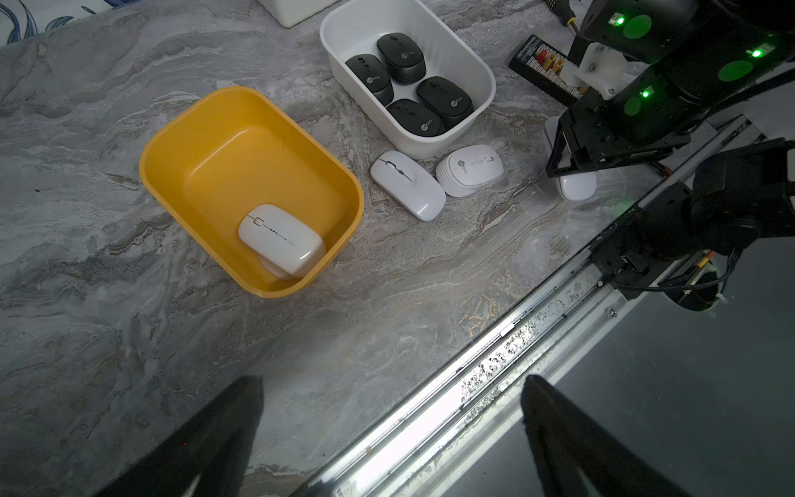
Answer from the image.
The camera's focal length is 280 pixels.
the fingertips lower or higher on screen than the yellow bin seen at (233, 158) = lower
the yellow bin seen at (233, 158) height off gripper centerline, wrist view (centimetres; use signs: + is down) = -0.5
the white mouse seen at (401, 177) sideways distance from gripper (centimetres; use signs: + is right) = +1.3
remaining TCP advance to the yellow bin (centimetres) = 32.9
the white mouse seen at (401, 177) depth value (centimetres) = 37.2
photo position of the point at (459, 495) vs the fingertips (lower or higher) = lower
